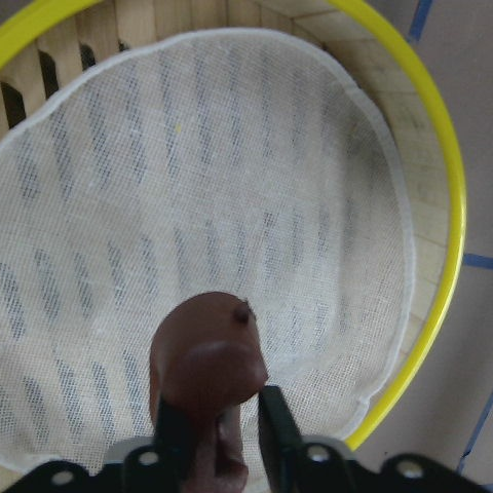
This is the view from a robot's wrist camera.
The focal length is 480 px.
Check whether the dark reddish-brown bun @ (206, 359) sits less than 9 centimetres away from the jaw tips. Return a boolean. true
